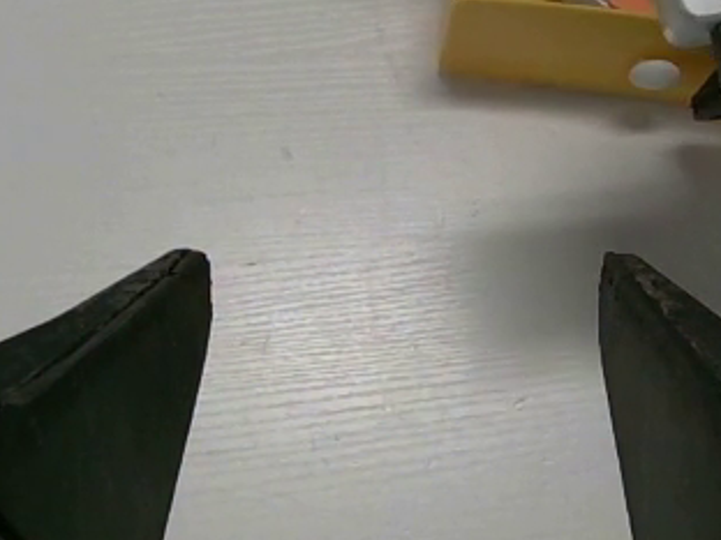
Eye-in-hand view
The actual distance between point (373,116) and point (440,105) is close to 1.2 inches.
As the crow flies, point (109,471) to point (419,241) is 11.3 inches.
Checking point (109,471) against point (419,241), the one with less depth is point (109,471).
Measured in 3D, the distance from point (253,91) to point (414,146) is 3.0 inches.
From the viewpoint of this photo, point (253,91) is 16.1 inches away.
